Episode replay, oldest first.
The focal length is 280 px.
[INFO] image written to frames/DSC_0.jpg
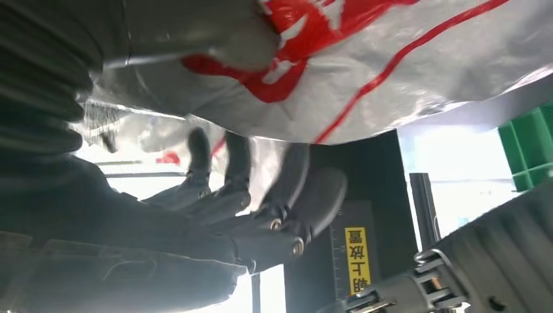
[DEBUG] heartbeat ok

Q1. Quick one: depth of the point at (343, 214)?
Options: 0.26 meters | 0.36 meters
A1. 0.26 meters

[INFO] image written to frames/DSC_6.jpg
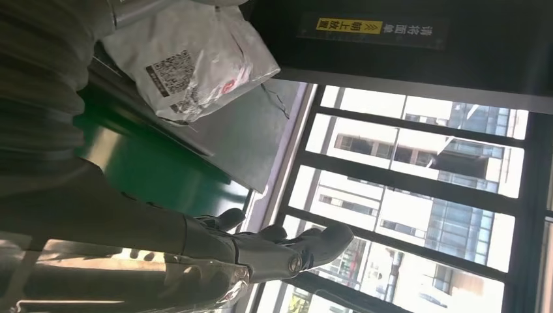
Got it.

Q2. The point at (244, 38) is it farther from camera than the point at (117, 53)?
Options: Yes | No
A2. Yes

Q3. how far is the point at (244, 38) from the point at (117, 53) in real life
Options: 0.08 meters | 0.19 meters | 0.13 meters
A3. 0.13 meters

